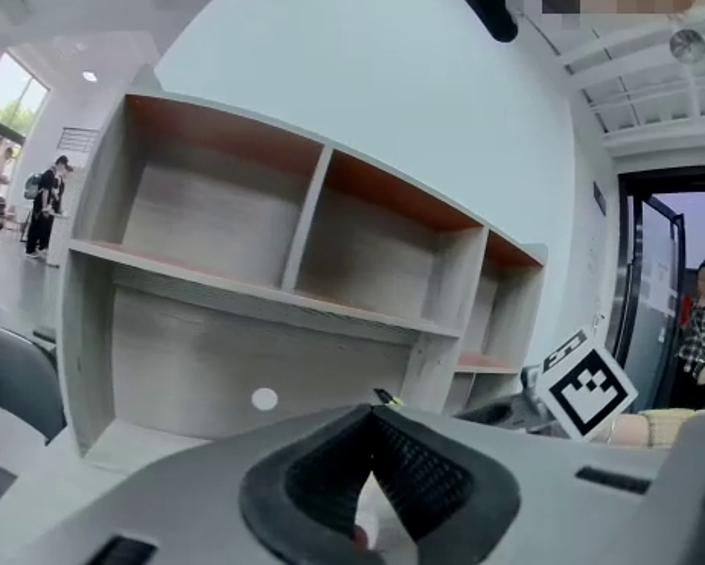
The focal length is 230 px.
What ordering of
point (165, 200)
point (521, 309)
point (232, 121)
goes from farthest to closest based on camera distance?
point (521, 309) > point (165, 200) > point (232, 121)

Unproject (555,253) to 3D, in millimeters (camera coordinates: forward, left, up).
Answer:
(707, -786, 125)

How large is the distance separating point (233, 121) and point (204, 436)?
0.556 meters

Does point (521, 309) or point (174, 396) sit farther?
point (521, 309)

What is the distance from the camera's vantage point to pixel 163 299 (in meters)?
0.342

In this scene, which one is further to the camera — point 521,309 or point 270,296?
point 521,309

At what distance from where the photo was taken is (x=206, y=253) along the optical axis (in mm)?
362

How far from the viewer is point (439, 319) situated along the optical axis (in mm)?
442

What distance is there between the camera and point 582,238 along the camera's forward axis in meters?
0.875

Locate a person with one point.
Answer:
(693, 322)

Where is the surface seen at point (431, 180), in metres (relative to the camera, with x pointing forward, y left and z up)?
(0.491, -0.179, 0.239)

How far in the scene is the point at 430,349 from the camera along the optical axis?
440 millimetres

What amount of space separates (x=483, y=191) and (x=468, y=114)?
0.224 m

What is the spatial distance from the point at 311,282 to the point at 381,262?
14.6 cm

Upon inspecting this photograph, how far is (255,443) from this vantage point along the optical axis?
2.47 inches

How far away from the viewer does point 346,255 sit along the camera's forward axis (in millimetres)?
440

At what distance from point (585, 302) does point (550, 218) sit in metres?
0.734

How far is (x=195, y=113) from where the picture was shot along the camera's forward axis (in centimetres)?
24.4
